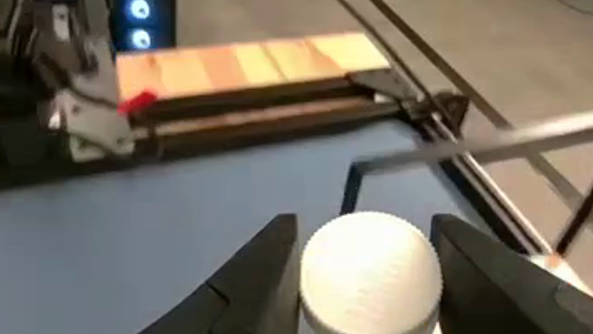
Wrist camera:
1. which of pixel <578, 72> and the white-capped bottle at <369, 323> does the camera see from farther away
Pixel <578, 72>
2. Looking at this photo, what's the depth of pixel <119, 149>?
Around 476 mm
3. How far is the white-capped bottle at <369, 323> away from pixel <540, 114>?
Around 2308 mm
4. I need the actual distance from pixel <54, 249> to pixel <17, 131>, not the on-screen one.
Around 99 mm
